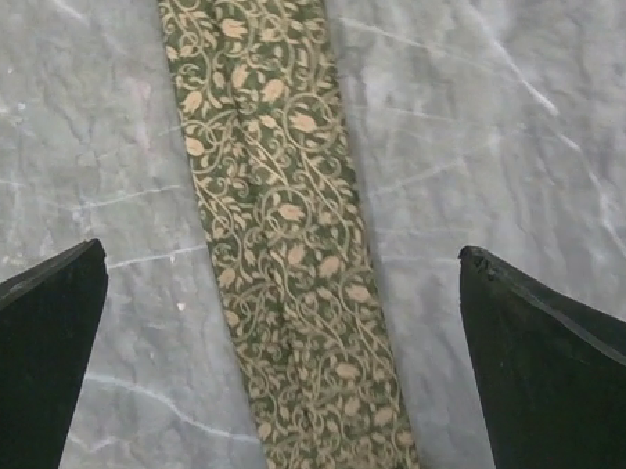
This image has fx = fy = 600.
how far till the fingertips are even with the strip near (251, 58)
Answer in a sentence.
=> For the fingertips to be even with the strip near (251, 58), the arm must advance 68 mm.
